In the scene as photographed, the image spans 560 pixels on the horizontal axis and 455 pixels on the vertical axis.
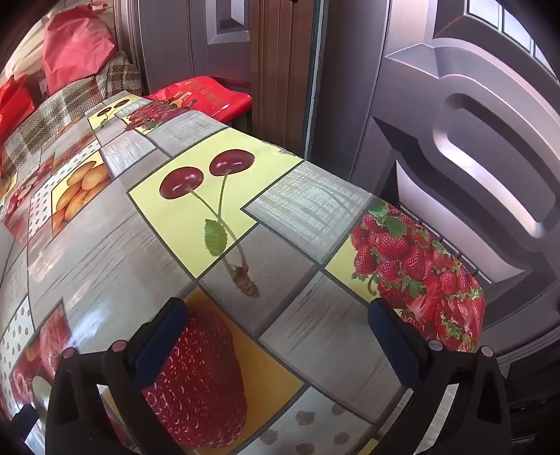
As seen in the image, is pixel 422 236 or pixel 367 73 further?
pixel 367 73

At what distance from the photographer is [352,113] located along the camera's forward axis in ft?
1.099

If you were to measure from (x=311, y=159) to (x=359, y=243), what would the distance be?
273mm

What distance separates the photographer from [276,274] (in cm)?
12.2

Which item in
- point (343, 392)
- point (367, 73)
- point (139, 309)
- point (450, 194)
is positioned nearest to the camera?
point (343, 392)

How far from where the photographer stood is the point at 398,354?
0.070 metres

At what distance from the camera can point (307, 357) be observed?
9.8cm

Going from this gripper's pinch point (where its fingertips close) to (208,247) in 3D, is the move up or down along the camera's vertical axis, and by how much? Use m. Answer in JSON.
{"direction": "up", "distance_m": 0.030}

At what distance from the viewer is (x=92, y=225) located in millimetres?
142

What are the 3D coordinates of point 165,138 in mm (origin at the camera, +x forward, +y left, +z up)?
(204, 127, 113)

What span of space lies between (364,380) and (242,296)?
0.269 feet

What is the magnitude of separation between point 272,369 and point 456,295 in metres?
0.133

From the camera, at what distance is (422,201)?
34.3 centimetres

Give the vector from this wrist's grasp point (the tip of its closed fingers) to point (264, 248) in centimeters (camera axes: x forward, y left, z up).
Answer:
(0.2, 0.9, 3.0)

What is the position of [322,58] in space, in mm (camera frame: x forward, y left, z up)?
(212, -61, 242)

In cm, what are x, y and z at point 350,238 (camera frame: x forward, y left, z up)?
(13.3, -4.7, 0.0)

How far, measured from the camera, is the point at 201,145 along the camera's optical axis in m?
0.195

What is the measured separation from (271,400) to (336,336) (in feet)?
0.157

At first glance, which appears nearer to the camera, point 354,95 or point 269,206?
point 269,206

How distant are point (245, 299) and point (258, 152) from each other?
130 mm

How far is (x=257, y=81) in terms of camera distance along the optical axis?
281 millimetres

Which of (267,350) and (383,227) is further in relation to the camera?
(383,227)

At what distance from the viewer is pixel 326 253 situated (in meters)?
0.128

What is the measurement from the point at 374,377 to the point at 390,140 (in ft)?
1.230

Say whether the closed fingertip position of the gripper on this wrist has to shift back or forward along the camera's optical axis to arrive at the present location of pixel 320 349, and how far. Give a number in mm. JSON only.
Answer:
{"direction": "back", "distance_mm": 29}

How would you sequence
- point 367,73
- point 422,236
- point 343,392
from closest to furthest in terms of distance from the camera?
1. point 343,392
2. point 422,236
3. point 367,73

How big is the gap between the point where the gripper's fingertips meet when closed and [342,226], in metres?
0.061
